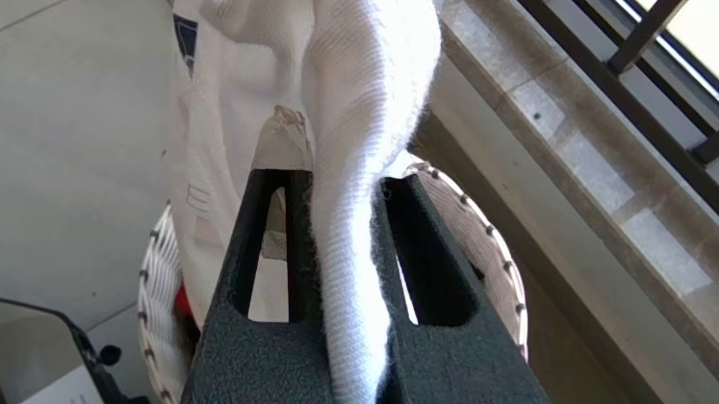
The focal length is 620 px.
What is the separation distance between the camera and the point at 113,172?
101.5 centimetres

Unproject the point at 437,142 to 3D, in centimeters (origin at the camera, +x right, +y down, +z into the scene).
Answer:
(12.3, -9.8, 103.9)

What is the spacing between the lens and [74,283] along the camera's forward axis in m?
0.941

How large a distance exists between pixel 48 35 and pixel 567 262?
38.26 inches

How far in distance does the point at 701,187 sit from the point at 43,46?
3.471 feet

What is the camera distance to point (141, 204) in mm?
1000

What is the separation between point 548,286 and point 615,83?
346mm

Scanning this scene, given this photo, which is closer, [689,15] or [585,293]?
[689,15]

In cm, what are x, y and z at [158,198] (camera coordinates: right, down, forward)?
(-33.5, -0.5, 100.8)

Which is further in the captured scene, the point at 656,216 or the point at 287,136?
the point at 656,216

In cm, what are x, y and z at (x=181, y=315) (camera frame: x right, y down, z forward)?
(-19.6, 12.5, 67.6)

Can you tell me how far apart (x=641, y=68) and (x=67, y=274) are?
846 mm

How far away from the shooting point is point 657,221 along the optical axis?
0.733 metres

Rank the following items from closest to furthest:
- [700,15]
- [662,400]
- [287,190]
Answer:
[287,190]
[700,15]
[662,400]

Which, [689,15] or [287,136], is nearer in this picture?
[287,136]

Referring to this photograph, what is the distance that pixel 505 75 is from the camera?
31.13 inches

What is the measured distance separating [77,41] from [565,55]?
845mm

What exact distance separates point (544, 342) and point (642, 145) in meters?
0.346

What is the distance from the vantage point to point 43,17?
3.652 feet

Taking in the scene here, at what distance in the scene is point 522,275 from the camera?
991 millimetres

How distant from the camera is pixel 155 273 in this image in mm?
636

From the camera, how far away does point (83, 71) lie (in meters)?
1.079

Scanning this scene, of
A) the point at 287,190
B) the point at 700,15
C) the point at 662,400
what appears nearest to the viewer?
the point at 287,190
